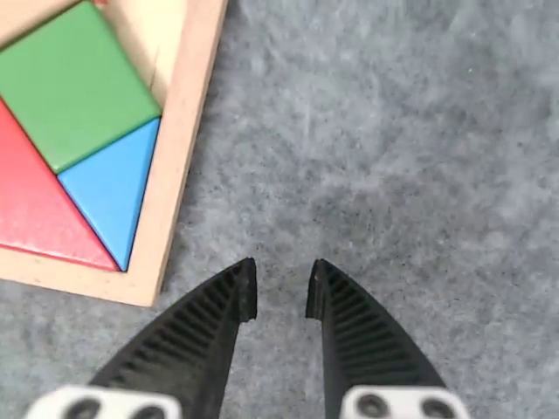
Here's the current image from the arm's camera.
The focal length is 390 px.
Who's closer to the camera, the light blue triangle seen at <109, 188> or the spot at <505, 307>?
[A] the light blue triangle seen at <109, 188>
[B] the spot at <505, 307>
A
Which is nearer to us in this shot, the spot at <219, 352> or the spot at <203, 259>?
[A] the spot at <219, 352>
[B] the spot at <203, 259>
A
What distance is the spot at <310, 397> from the camera at?
[A] 486 mm
[B] 887 mm
[C] 146 mm
[D] 266 mm
C
Quick check: how far is the spot at <219, 352> from the light blue triangle seen at <109, 188>?
[A] 105 mm
[B] 60 mm
[C] 315 mm
[D] 182 mm
B
From the camera, how far is the spot at <431, 65>?
[A] 81 mm
[B] 216 mm
[C] 132 mm
[D] 352 mm
C
distance camera the spot at <412, 326>
[A] 147 mm
[B] 64 mm
[C] 97 mm
A
